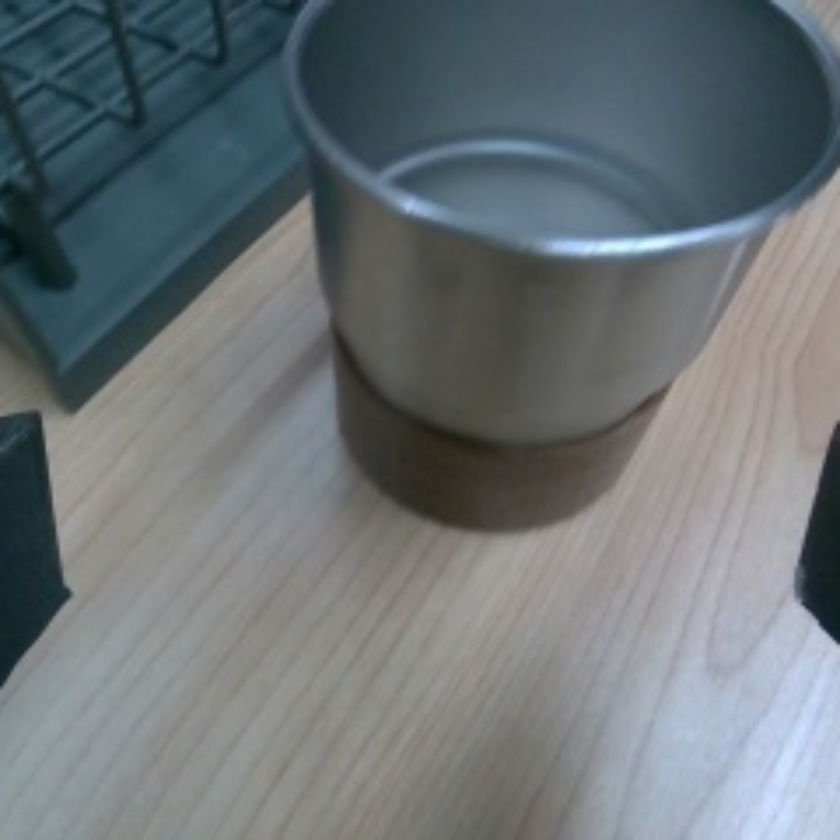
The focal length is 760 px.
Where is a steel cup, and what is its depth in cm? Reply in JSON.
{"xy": [544, 264], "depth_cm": 8.9}
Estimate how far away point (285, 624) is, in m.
0.15
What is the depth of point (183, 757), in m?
0.14
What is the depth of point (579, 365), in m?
0.11
